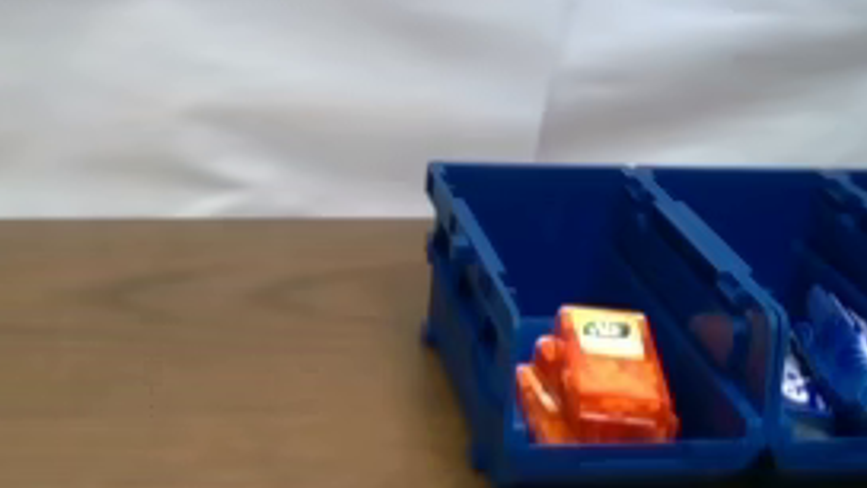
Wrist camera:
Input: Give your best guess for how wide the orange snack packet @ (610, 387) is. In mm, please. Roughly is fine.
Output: 39
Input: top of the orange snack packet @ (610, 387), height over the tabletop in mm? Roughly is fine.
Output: 56
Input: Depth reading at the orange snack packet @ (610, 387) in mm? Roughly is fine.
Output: 393
